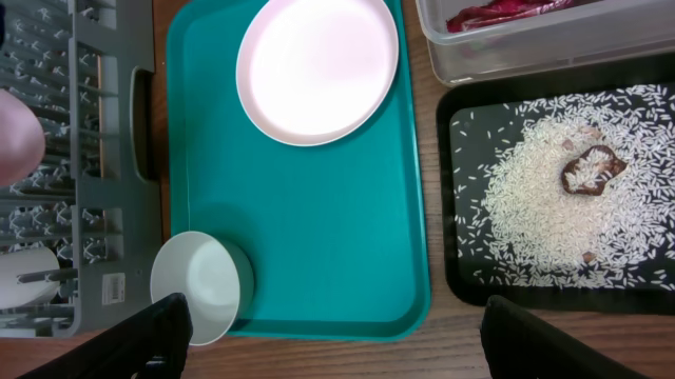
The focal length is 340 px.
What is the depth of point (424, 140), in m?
0.338
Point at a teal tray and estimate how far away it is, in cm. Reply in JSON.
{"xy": [317, 206], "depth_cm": 37.1}
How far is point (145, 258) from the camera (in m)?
0.417
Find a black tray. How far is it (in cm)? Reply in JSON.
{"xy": [648, 70], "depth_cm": 27.3}
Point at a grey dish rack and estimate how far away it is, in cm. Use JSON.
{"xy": [80, 210], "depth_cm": 35.6}
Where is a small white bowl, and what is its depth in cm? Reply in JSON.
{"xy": [203, 270], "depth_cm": 41.1}
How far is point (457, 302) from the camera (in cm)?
31.8
